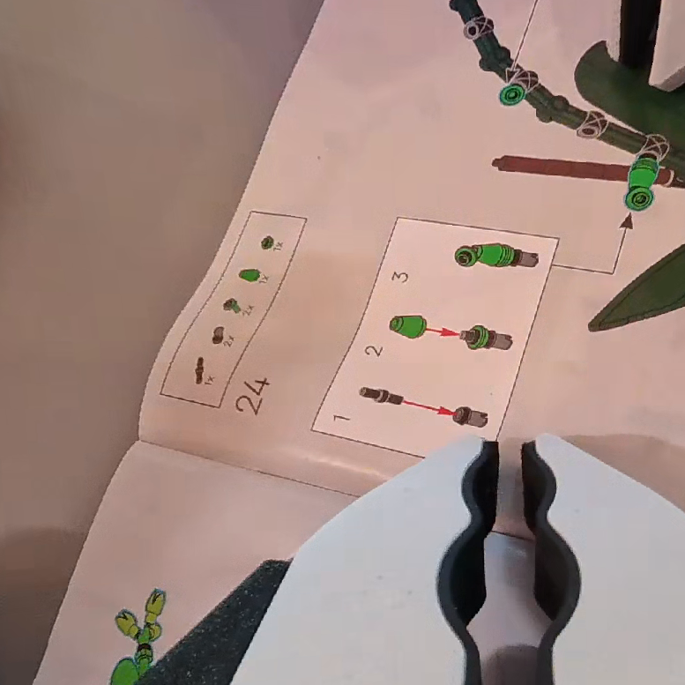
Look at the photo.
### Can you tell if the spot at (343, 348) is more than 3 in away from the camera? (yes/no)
yes

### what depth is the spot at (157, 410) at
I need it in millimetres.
Approximately 188 mm.

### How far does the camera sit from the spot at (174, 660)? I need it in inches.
The spot at (174, 660) sits about 3.2 in away.

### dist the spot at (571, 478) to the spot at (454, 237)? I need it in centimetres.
The distance is about 8.4 cm.

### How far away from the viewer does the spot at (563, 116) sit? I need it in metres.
I'd estimate 0.178 m.

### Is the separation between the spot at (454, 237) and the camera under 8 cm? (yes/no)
no

